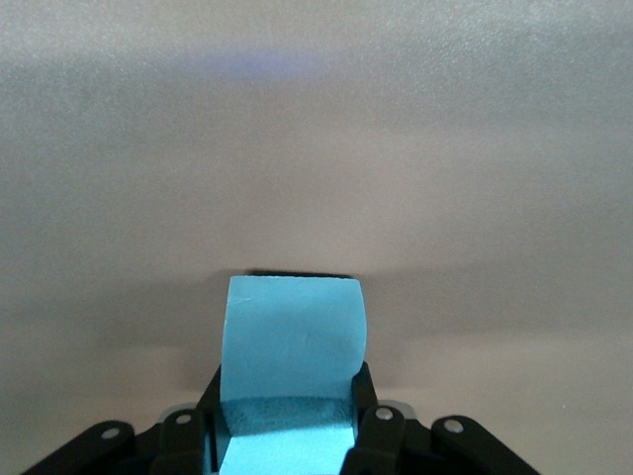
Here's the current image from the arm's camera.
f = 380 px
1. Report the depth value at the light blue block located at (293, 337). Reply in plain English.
Measured from the camera, the light blue block located at (293, 337) is 13.9cm away.
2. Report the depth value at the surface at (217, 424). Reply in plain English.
Measured from the camera, the surface at (217, 424) is 12.4cm away.
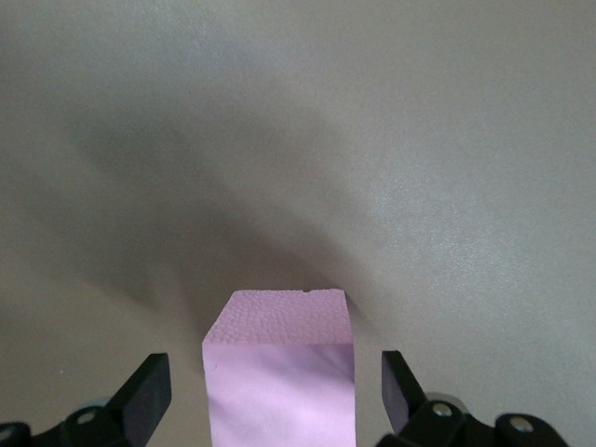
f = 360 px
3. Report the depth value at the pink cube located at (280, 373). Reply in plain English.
Measured from the camera, the pink cube located at (280, 373) is 13.8cm away.
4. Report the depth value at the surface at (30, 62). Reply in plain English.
Measured from the camera, the surface at (30, 62) is 18.2cm away.
